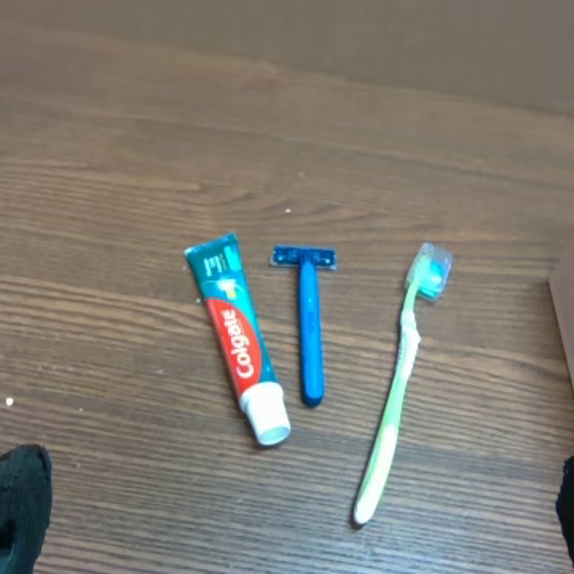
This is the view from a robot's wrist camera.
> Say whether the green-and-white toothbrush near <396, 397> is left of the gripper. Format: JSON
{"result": false}
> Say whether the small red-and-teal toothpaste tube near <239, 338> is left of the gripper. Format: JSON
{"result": true}
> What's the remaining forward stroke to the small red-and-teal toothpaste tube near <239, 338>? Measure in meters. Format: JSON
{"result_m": 0.154}
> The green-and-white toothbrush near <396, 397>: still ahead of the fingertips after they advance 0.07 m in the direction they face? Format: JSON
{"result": true}
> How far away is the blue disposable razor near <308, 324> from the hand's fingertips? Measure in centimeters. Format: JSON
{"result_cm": 19.6}
